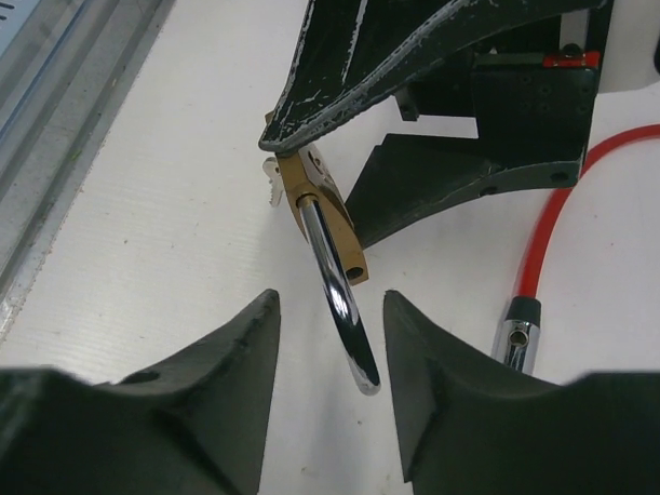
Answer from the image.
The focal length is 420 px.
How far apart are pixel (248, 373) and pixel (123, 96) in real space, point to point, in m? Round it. Roughly 0.29 meters.
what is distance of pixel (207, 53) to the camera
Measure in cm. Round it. Roughly 34 centimeters.
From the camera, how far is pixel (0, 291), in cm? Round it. Roughly 25 centimeters.
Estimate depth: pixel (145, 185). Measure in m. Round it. Roughly 0.29 meters.
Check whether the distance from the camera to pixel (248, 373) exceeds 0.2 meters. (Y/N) N.
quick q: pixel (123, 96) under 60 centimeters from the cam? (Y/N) Y.
